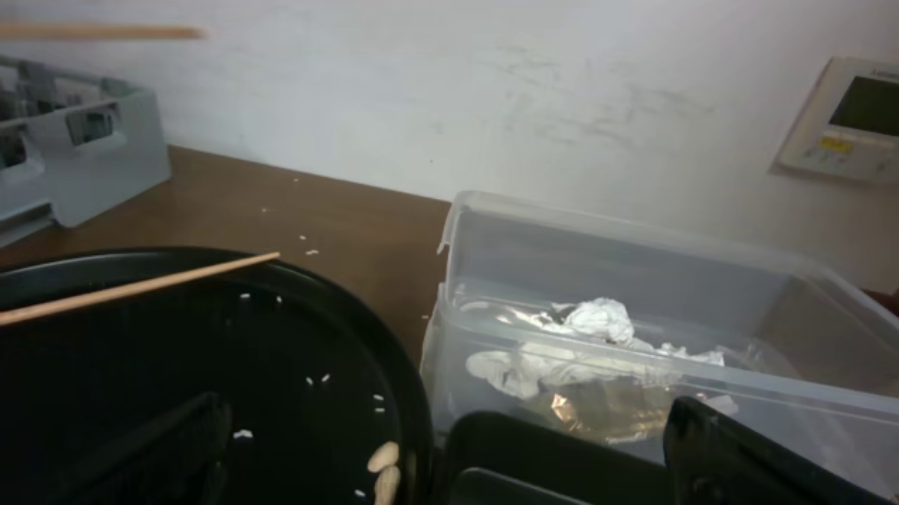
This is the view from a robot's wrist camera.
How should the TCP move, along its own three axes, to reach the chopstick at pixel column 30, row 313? 29.1 cm to the left, 10.0 cm down, 19.5 cm forward
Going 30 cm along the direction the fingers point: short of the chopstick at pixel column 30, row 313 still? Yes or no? No
